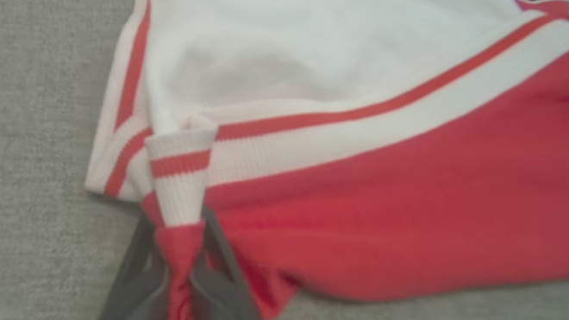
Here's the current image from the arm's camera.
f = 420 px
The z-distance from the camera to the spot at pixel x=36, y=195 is 8.8 cm.
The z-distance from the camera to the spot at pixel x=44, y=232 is 8.4 cm.
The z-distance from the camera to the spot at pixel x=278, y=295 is 9.3 cm.
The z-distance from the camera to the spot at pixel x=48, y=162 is 9.3 cm.
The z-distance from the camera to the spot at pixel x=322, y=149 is 10.5 cm.
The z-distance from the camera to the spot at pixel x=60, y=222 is 8.6 cm.
